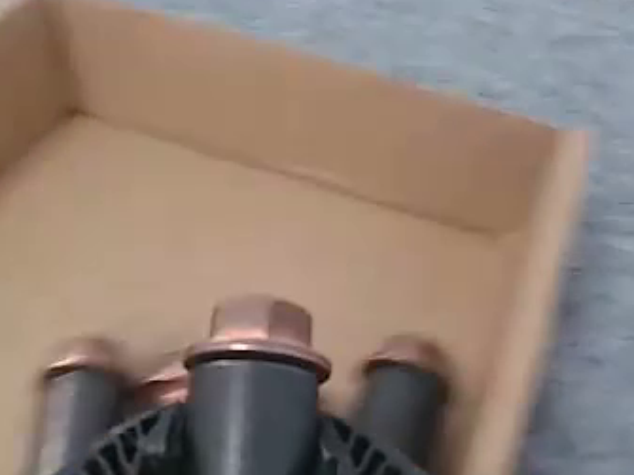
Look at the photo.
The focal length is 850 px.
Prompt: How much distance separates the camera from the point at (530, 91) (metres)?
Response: 0.284 m

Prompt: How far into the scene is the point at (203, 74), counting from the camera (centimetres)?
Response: 23.3 cm

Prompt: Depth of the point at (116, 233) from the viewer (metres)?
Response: 0.225 m

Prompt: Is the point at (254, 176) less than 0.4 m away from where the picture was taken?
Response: Yes

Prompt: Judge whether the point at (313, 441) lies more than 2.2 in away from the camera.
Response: Yes

